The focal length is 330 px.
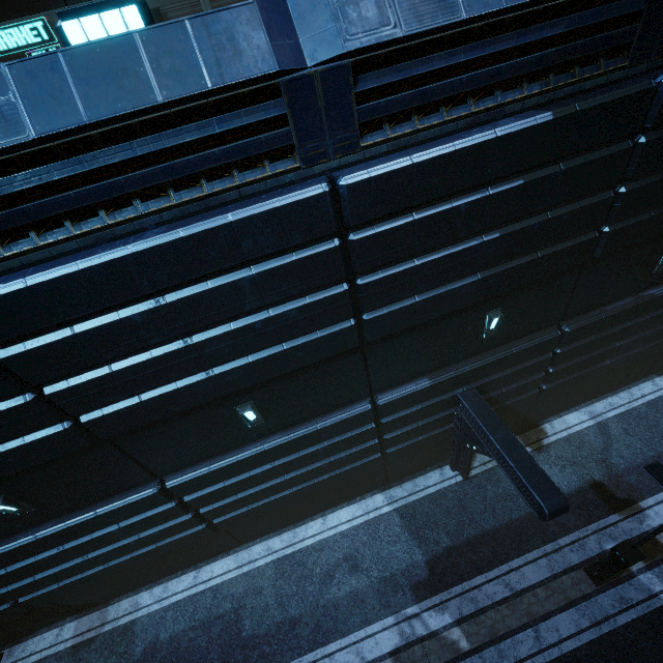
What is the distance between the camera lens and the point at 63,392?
592 centimetres

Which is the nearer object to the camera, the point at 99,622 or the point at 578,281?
the point at 578,281

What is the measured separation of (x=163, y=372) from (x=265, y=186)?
3.90 meters

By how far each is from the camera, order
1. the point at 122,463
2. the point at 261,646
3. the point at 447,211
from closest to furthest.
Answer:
the point at 447,211
the point at 122,463
the point at 261,646

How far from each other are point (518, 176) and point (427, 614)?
1233 cm

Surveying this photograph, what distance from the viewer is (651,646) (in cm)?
892

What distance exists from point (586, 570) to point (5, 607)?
57.5ft

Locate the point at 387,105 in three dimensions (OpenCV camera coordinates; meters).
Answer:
(0.86, -3.44, 5.04)

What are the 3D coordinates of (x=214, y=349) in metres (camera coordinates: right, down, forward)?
(-2.23, 0.35, 6.34)

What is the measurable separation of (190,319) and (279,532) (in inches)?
416

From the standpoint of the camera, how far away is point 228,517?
10.5 metres

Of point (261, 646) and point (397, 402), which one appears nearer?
point (397, 402)

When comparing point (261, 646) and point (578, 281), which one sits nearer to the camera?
point (578, 281)

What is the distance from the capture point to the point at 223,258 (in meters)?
5.29

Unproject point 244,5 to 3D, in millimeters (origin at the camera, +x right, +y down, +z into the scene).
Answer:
(-1139, -4288, 4363)

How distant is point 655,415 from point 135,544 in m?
19.2

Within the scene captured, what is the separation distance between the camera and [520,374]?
34.3ft

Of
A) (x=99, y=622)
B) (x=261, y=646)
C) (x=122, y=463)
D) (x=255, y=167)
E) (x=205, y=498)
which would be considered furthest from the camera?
(x=99, y=622)

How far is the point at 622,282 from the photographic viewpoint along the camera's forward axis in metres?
9.38

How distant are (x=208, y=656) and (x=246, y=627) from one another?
4.27 ft

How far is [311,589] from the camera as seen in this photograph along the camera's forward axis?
11258mm

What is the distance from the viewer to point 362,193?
5.31 m

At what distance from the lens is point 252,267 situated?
221 inches
